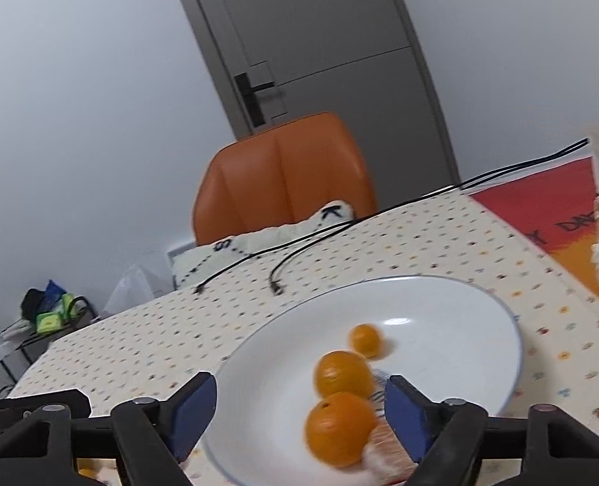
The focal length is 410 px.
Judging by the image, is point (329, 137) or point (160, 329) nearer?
point (160, 329)

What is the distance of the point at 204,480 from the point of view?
23.5cm

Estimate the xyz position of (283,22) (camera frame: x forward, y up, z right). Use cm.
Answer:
(154.8, 91.2, -6.5)

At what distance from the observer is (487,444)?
79 millimetres

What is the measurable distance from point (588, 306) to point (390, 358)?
15.1 cm

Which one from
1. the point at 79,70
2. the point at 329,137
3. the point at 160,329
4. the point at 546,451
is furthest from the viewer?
the point at 79,70

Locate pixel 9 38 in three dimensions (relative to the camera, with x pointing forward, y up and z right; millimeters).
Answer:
(1457, 1024, -1371)

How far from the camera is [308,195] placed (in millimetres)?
960

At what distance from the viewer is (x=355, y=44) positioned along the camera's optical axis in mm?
1587

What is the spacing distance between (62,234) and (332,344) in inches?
73.36

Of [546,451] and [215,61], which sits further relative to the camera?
[215,61]

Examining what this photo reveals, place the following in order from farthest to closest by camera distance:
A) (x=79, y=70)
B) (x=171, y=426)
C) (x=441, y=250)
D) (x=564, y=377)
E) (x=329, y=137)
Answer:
(x=79, y=70) → (x=329, y=137) → (x=441, y=250) → (x=564, y=377) → (x=171, y=426)

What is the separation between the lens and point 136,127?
165.5 cm

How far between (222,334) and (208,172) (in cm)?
69.3

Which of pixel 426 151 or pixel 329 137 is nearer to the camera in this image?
pixel 329 137

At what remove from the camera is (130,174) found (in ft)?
5.62

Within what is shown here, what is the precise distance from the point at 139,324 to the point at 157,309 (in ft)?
0.13

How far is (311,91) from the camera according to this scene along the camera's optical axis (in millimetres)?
1642

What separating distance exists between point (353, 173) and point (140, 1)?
4.476 ft

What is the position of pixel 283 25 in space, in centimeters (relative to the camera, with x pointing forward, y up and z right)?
(155.1, 89.9, -6.3)

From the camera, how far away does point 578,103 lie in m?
0.78

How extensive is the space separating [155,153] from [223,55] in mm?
502

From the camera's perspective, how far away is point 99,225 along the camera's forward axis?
1.77 m
